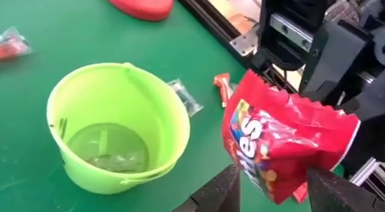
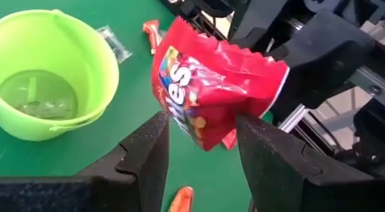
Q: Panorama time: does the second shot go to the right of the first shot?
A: yes
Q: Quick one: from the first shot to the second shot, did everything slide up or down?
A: up
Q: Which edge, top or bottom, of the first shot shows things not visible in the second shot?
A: top
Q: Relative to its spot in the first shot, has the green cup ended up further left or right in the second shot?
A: left
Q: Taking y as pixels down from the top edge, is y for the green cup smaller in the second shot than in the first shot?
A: yes
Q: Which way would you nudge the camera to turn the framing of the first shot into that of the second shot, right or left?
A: right
